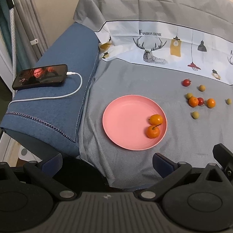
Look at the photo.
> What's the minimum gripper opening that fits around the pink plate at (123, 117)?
19.9 centimeters
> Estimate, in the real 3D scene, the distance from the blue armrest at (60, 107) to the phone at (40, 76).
11.0 centimeters
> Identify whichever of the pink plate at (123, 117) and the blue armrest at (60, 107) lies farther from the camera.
The pink plate
